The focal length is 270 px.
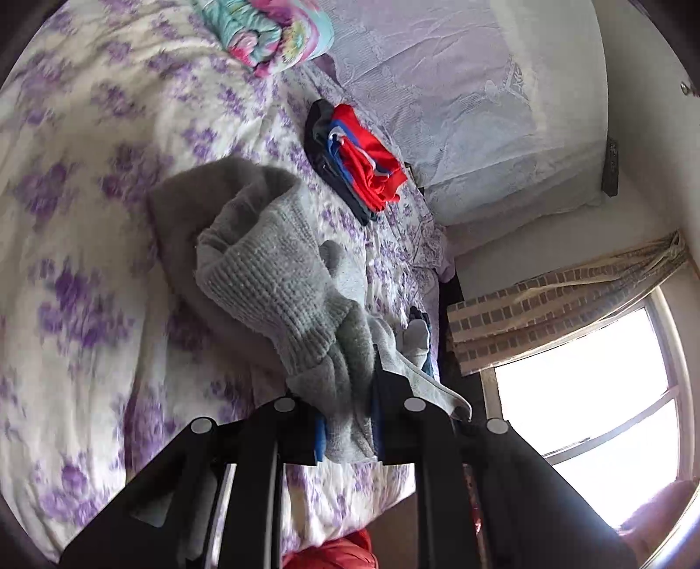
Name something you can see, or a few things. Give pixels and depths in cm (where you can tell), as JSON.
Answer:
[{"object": "window", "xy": [582, 394]}, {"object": "floral blanket", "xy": [271, 31]}, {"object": "grey sweatpants", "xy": [271, 280], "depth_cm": 8.6}, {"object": "flowered bed sheet", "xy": [78, 184]}]

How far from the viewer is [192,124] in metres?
0.187

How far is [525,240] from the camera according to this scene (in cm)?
108.7

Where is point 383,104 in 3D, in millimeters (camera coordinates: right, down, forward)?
(111, -563, 685)

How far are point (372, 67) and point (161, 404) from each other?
88.4cm

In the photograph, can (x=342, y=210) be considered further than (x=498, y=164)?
No

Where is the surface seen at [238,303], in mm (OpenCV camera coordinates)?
(-38, 6, 88)

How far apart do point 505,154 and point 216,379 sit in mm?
1055

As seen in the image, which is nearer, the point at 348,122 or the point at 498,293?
the point at 348,122

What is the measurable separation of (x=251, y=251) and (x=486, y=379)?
1.224 metres

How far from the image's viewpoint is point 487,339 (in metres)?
0.964

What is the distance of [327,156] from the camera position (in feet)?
1.479

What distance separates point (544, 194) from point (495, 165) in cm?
36.2

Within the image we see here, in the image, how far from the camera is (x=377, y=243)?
68.1 cm

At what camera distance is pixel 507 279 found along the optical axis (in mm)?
1080

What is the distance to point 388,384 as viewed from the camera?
0.092 meters

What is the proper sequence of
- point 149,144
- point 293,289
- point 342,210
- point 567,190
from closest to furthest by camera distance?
point 293,289
point 149,144
point 342,210
point 567,190

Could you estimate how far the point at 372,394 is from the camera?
92 mm
